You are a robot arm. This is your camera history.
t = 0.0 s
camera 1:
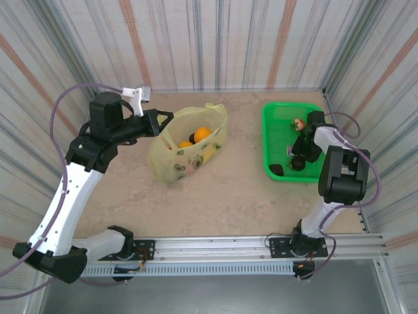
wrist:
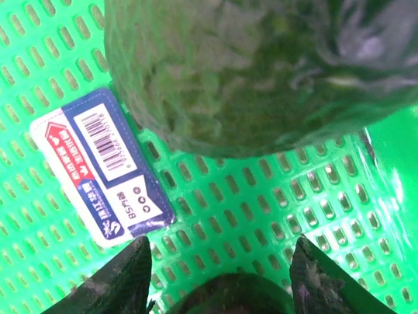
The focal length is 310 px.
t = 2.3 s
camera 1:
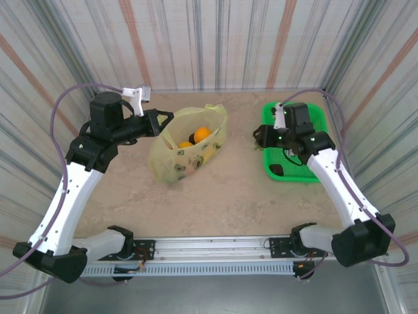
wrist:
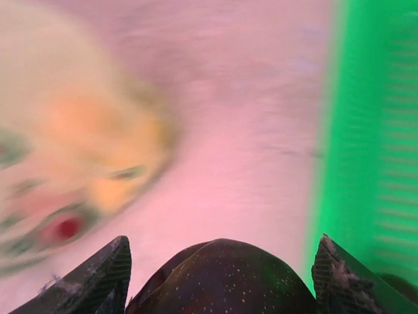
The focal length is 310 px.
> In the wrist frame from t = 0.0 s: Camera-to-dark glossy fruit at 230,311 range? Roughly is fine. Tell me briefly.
88 millimetres from the camera.
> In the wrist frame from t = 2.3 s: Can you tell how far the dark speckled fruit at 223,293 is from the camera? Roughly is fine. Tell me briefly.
Around 67 millimetres.
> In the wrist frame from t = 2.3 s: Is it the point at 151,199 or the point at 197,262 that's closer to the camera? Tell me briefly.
Closer: the point at 197,262
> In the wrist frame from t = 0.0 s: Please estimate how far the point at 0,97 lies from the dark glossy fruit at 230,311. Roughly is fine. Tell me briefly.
The distance is about 107 millimetres.
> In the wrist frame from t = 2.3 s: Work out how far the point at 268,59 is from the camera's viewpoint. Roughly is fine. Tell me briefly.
The camera is 343 millimetres from the point at 268,59.
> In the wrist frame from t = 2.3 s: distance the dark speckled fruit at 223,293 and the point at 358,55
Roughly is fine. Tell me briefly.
roughly 305 millimetres
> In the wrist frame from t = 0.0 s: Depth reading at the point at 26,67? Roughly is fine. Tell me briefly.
Looks like 108 millimetres.
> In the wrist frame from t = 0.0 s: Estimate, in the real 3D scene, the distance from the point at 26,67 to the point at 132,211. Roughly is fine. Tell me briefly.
~63 millimetres
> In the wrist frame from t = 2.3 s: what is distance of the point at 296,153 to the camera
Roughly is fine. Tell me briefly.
Estimated at 309 millimetres.
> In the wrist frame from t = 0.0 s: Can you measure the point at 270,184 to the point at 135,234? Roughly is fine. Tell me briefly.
Somewhere around 55 millimetres.
